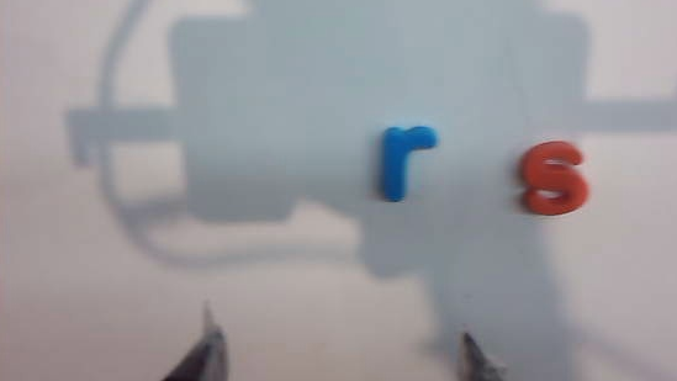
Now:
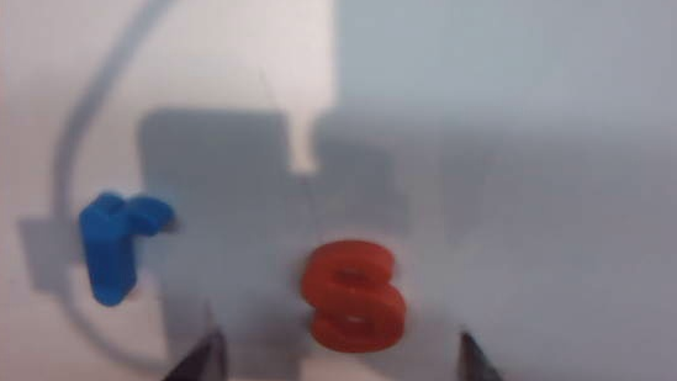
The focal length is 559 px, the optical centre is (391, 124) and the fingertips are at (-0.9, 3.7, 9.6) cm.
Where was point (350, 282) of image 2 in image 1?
[553, 167]
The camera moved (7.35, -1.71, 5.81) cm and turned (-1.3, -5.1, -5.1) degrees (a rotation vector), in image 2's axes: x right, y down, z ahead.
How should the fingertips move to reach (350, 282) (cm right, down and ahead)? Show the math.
In image 1: (553, 167)
Lens distortion: small
Corrected for the turn = (553, 167) rotated by (1.3, 5.1, 5.1) degrees = (604, 172)
Parallax in x = 604 - 350 = 254 px
Pixels from centre = 604 - 391 = 213 px
Depth = (focal length × move right - pixels from centre × move ahead) / parallax = (559 × 7.35 - 213 × 5.81) / 254 = (4108.65 - 1237.53) / 254 = 2871.12 / 254 = 11.3 cm
Right of the camera = (x - centre x) × depth / focal length = (350 - 391) × 11.3 / 559 = -0.8 cm
Down from the camera = (y - centre y) × depth / focal length = (282 - 124) × 11.3 / 559 = 3.2 cm
From the fingertips = (right, down, depth) - fingertips = (-0.8, 3.2, 11.3) - (-0.9, 3.7, 9.6) = (0.1, -0.5, 1.7) cm
Would closing now pinch that exact spot? no
